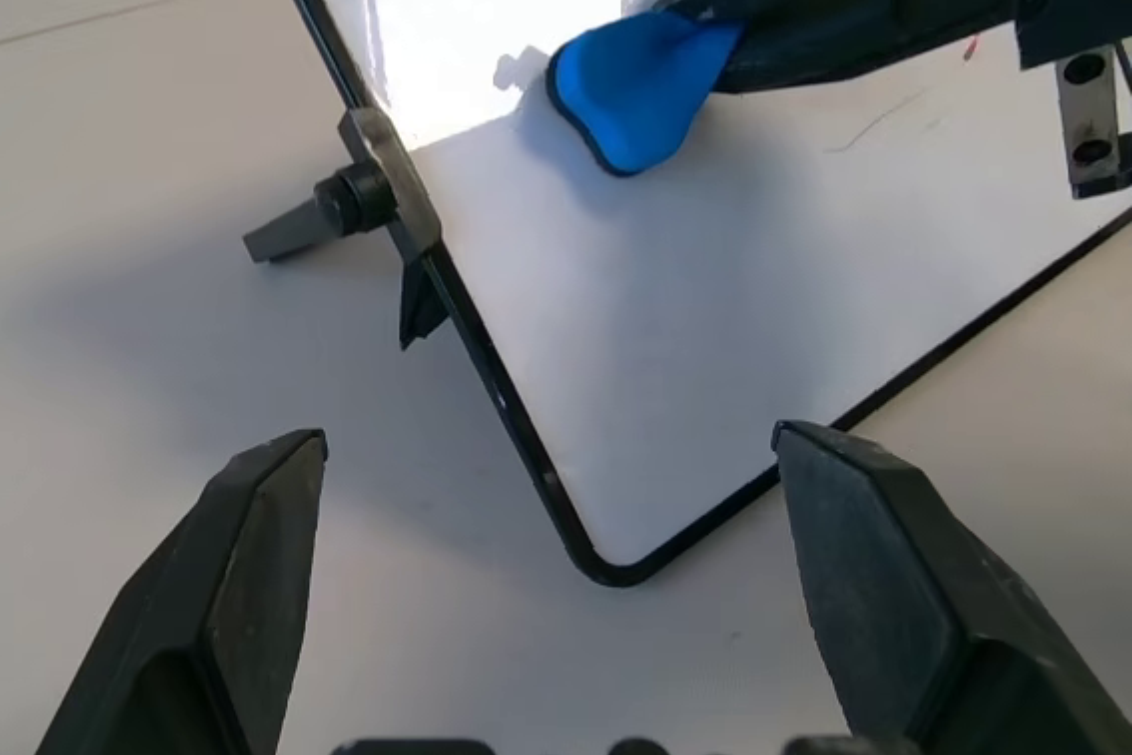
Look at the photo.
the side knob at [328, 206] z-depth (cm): 8.5
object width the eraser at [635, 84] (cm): 1.8
